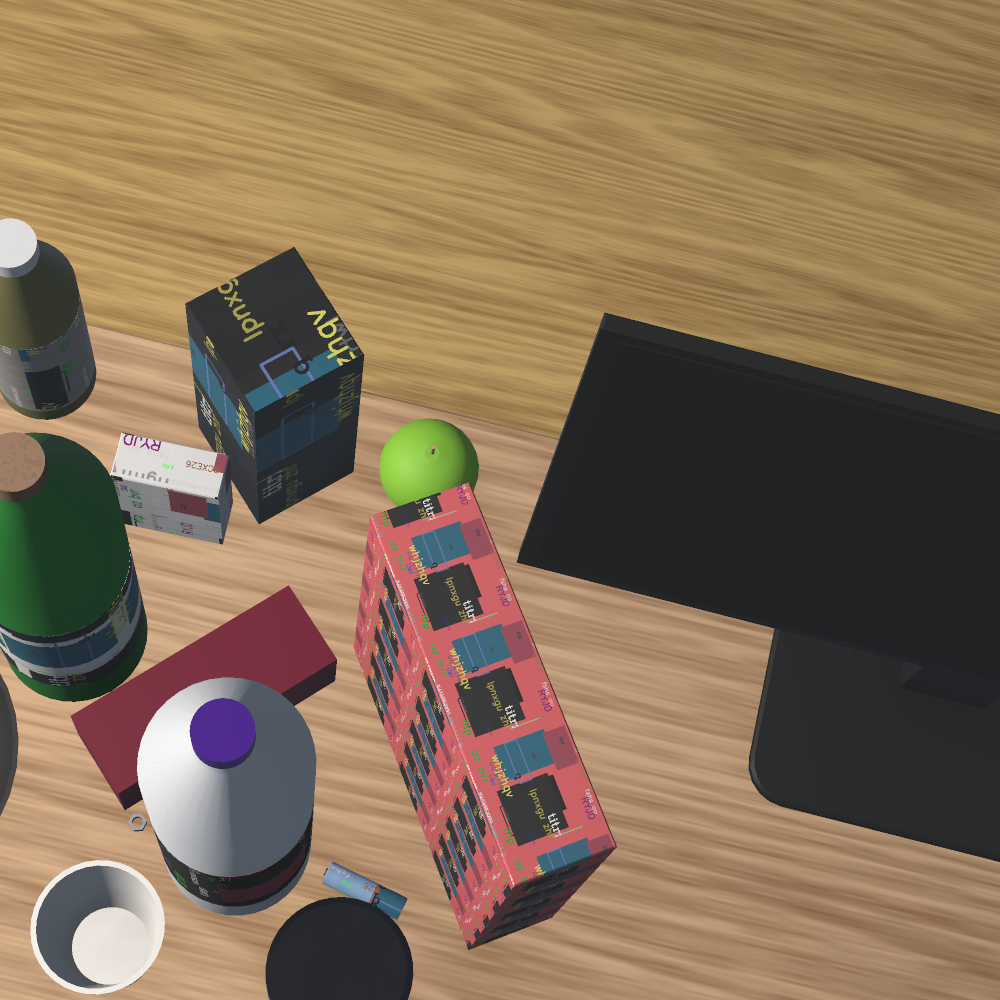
(1) Going by depth from the camera, is the cup at pixel (97, 927) the nearer one relative to the box at pixel (474, 719)? Reply YES or NO.
Solution: NO
(2) Give me the direct distance from the block at pixel (229, 650) to the box at pixel (474, 719). Use m.
Solution: 0.26m
(3) From where this photo was taken, how far away is the spot at pixel (560, 509), in m?
Solution: 1.12m
(4) is the spot at pixel (324, 755) nearer to camera compared to the spot at pixel (666, 323)
Reply YES or NO.
Solution: YES
(5) What distance separates the block at pixel (229, 650) from the camera, in m?
Solution: 1.24m
(6) Tell me the distance from the camera to the spot at pixel (586, 560). Use m.
Solution: 1.19m
(7) What's the z-distance of the spot at pixel (369, 382) from the camera, in m?
Solution: 2.37m
